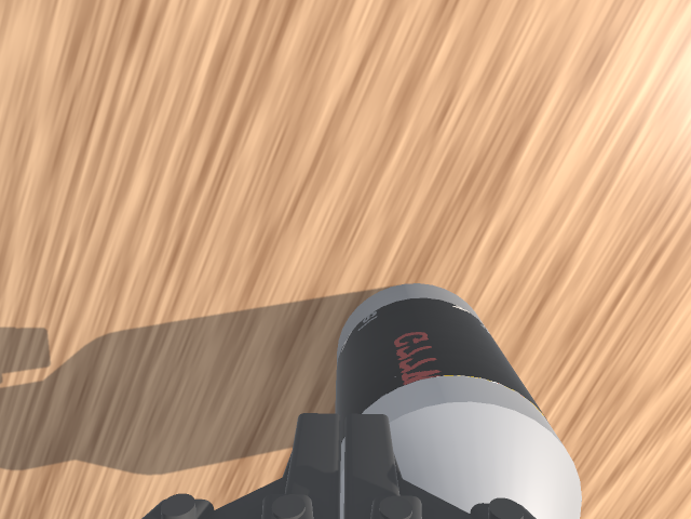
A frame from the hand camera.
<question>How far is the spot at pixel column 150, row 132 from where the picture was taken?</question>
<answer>Close to 16.7 centimetres.</answer>
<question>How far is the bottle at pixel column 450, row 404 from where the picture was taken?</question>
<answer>Close to 10.7 centimetres.</answer>
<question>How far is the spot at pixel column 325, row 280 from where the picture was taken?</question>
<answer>Close to 18.1 centimetres.</answer>
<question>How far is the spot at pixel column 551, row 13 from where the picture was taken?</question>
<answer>Close to 15.8 centimetres.</answer>
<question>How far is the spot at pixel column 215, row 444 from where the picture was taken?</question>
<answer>Close to 19.8 centimetres.</answer>
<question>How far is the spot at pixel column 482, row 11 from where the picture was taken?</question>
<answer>Close to 15.7 centimetres.</answer>
